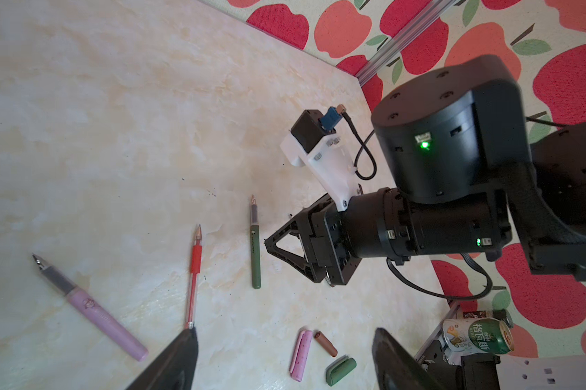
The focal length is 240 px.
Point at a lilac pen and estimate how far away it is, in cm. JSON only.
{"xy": [95, 312], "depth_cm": 20.3}
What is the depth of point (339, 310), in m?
0.387
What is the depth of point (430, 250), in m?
0.181
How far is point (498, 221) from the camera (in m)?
0.152
